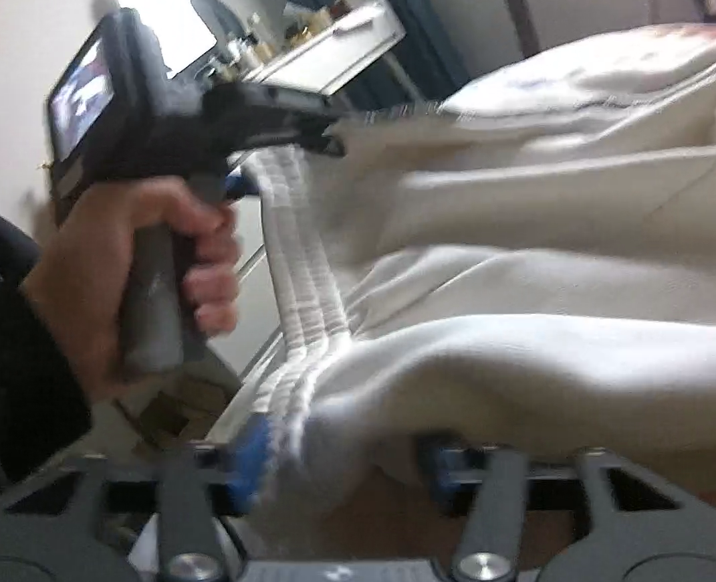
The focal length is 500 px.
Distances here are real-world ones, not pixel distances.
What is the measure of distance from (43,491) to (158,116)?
0.208 metres

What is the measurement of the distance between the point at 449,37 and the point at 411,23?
0.159 meters

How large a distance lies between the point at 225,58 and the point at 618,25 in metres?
1.323

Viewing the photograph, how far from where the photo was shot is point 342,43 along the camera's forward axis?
138.0 centimetres

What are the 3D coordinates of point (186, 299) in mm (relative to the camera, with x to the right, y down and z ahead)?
(-96, 4, 269)

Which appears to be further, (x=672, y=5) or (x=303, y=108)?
(x=672, y=5)

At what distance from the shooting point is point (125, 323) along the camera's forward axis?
9.48 inches

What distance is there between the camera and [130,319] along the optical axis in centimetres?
24.0

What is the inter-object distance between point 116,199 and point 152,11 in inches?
61.91

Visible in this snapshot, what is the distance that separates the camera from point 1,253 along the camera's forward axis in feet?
2.276

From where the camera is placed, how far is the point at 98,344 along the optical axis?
23.1 cm

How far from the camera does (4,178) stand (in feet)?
3.567

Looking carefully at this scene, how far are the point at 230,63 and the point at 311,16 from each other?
32.4 centimetres

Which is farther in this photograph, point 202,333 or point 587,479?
point 202,333

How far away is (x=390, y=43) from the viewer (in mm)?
1532

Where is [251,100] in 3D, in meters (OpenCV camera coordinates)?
(-0.061, -0.111, 0.273)

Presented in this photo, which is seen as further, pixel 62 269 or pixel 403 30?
pixel 403 30

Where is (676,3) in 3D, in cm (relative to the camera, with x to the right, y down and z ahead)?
(80.0, -72.9, 91.0)

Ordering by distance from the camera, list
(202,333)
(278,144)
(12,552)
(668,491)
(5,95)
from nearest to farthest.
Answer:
(12,552), (668,491), (202,333), (278,144), (5,95)

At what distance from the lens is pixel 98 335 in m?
0.231

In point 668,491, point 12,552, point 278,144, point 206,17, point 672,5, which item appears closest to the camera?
point 12,552

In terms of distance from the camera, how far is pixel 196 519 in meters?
0.067

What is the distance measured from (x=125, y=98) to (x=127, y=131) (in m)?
0.018
